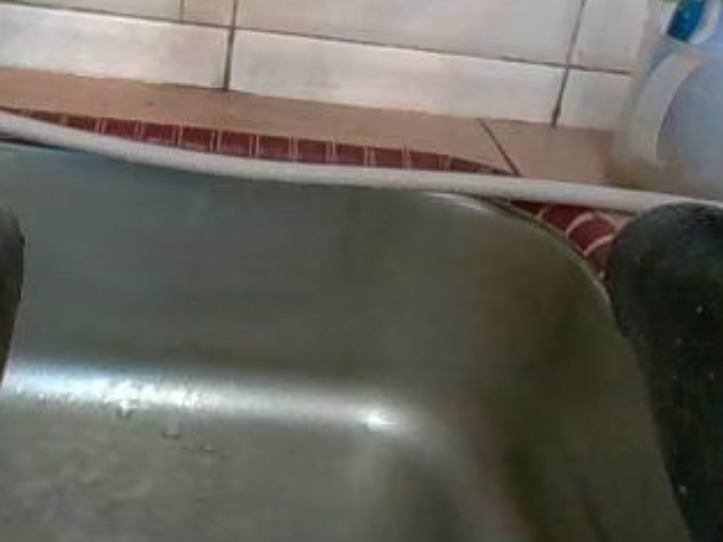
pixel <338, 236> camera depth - 18.8 inches.
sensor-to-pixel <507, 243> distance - 18.2 inches.
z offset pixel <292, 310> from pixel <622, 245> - 15.4 inches.
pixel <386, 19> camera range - 20.5 inches.
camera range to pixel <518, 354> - 18.2 inches.
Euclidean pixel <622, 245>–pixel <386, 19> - 17.2 inches.
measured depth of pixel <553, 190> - 18.0 inches.
